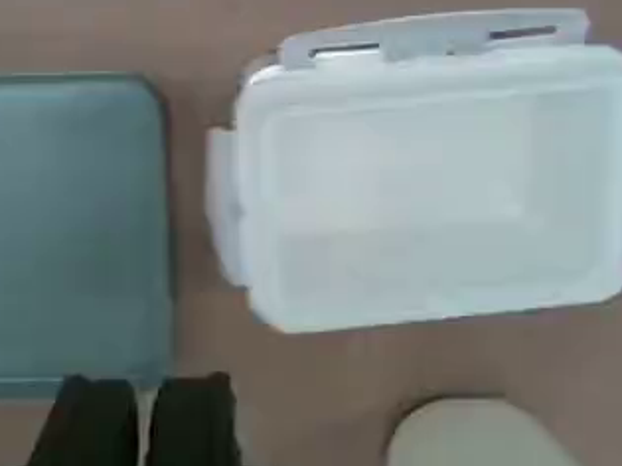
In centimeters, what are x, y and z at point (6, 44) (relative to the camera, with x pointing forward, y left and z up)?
(48.6, 20.5, 12.7)

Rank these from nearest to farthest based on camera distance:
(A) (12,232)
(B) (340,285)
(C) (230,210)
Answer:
(C) (230,210), (B) (340,285), (A) (12,232)

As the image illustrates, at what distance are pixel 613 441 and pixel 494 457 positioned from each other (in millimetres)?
174

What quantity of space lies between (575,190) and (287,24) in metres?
0.21

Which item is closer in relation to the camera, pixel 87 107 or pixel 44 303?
pixel 87 107

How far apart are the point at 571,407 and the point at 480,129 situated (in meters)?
0.25

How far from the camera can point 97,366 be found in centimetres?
57.1

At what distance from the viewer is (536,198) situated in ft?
1.87

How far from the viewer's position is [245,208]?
0.43 m

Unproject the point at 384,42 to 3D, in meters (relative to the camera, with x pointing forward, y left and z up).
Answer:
(0.413, -0.038, 0.102)

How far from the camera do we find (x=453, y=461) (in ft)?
1.83

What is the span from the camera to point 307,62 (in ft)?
1.35

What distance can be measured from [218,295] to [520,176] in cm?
23.5

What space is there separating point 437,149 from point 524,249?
0.293ft

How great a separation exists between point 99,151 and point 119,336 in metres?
0.14

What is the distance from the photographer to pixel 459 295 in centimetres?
48.2

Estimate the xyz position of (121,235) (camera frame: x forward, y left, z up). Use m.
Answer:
(0.539, 0.136, -0.002)

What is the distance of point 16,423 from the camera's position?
587mm

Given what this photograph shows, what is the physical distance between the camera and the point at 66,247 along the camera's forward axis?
1.758 ft

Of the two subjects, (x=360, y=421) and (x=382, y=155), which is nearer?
(x=382, y=155)

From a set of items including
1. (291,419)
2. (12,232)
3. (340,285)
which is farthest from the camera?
(291,419)

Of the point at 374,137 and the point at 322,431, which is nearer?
the point at 374,137

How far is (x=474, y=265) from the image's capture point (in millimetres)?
520
